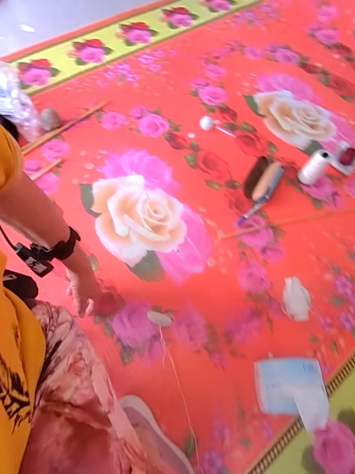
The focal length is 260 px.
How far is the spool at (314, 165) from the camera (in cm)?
77.0
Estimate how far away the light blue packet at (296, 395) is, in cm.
55.1
